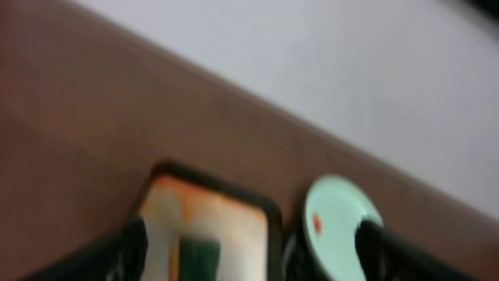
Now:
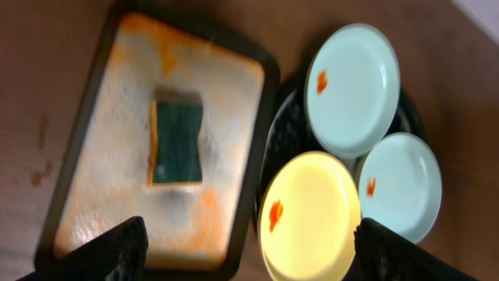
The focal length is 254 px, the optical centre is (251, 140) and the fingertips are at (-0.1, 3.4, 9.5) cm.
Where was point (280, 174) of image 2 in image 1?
out of view
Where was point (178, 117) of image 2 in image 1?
[198, 258]
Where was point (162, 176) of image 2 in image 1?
out of view
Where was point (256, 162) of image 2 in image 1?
out of view
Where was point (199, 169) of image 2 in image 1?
out of view
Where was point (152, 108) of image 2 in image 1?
[174, 250]
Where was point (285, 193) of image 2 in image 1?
out of view
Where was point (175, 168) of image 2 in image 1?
out of view
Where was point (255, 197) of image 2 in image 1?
out of view
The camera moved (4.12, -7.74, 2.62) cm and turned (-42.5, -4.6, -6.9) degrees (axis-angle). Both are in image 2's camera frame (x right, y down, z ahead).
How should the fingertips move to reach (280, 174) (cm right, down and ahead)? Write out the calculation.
Same point in image 1: out of view, so can't triangulate
Depth ≈ 32.4 cm
Right of the camera = (x - centre x) × depth / focal length = (280 - 251) × 32.4 / 254 = 3.7 cm
Down from the camera = (y - centre y) × depth / focal length = (174 - 140) × 32.4 / 254 = 4.3 cm
Offset = (right, down, depth) - fingertips = (3.7, 4.3, 32.4) - (-0.1, 3.4, 9.5) = (3.8, 0.9, 22.9) cm
Between the fingers? no
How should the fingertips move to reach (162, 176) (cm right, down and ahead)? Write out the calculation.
Same point in image 1: out of view, so can't triangulate
Depth ≈ 25.7 cm
Right of the camera = (x - centre x) × depth / focal length = (162 - 251) × 25.7 / 254 = -9.0 cm
Down from the camera = (y - centre y) × depth / focal length = (176 - 140) × 25.7 / 254 = 3.6 cm
Offset = (right, down, depth) - fingertips = (-9.0, 3.6, 25.7) - (-0.1, 3.4, 9.5) = (-8.9, 0.2, 16.2) cm
Between the fingers? no
